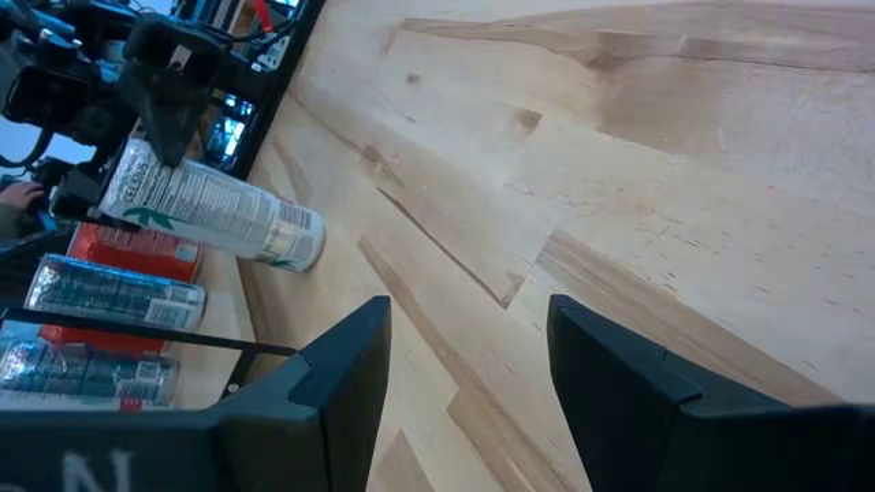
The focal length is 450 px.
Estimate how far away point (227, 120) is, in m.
0.73
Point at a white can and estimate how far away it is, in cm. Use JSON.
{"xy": [183, 200], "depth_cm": 31.1}
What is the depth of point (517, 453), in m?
0.18
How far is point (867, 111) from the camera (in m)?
0.12
